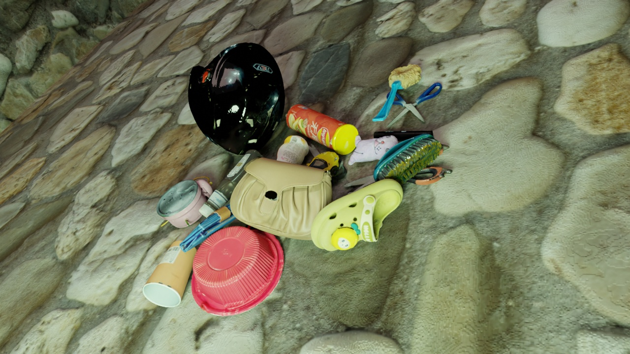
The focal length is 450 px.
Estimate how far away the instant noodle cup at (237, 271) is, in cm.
86.3
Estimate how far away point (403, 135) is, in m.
0.97
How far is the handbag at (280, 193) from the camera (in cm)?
88.5
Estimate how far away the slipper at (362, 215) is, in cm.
80.6
